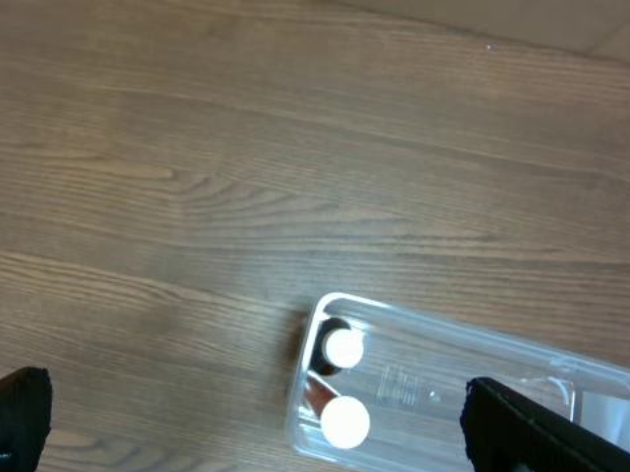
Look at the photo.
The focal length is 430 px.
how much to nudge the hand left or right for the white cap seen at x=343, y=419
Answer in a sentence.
Lining my fingers up with the white cap seen at x=343, y=419 takes a sideways move of 62 mm right.
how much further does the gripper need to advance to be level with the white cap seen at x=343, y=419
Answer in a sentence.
Counting only the direction the gripper points, the white cap seen at x=343, y=419 is ahead of the jaw tips by 145 mm.
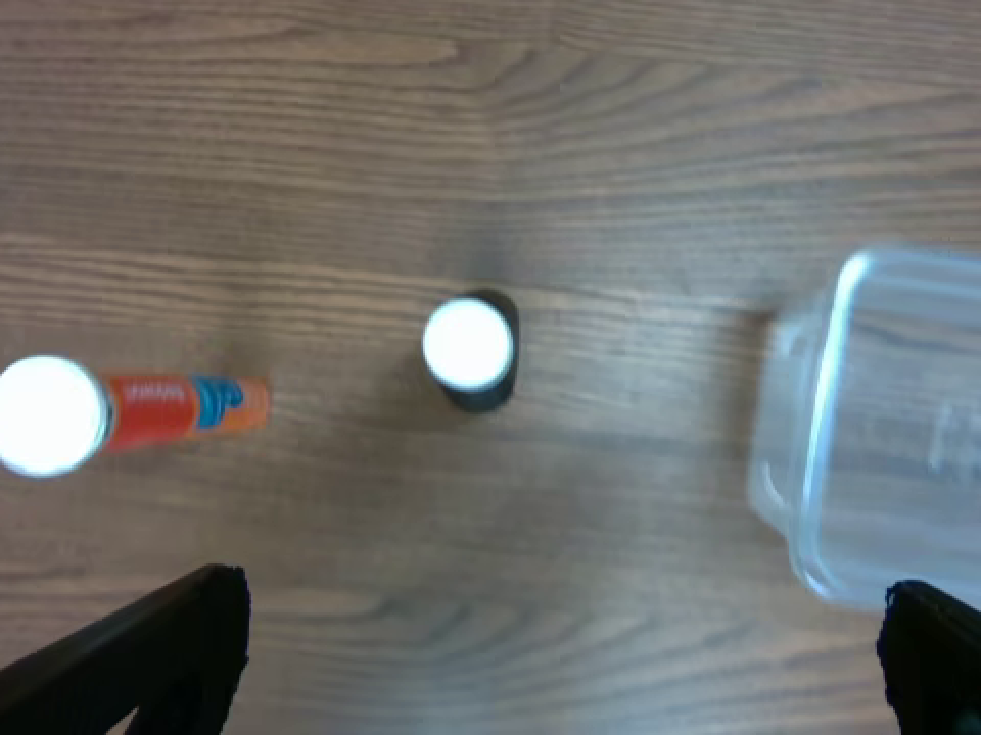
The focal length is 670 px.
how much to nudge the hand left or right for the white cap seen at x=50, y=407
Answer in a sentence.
Lining my fingers up with the white cap seen at x=50, y=407 takes a sideways move of 153 mm left.
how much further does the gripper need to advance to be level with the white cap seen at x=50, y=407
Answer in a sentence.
Counting only the direction the gripper points, the white cap seen at x=50, y=407 is ahead of the jaw tips by 100 mm.
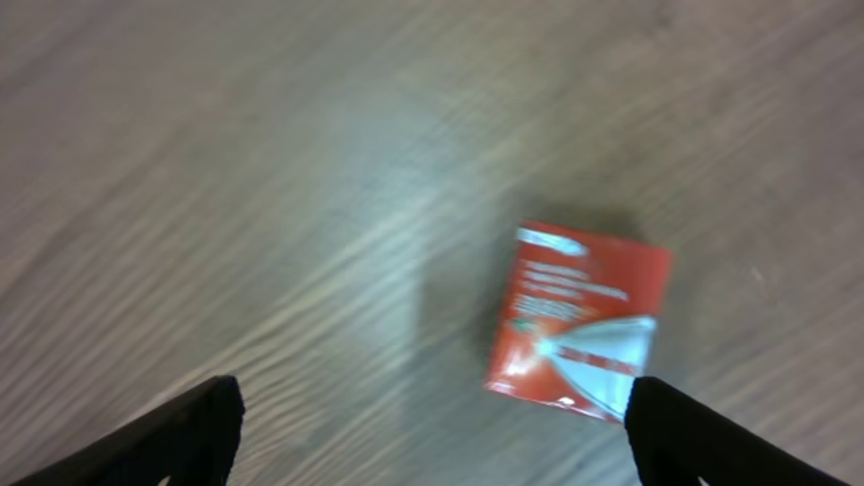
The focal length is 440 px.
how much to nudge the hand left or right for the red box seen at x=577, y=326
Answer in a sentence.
Lining my fingers up with the red box seen at x=577, y=326 takes a sideways move of 70 mm right.
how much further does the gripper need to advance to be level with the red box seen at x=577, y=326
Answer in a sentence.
Counting only the direction the gripper points, the red box seen at x=577, y=326 is ahead of the jaw tips by 101 mm.
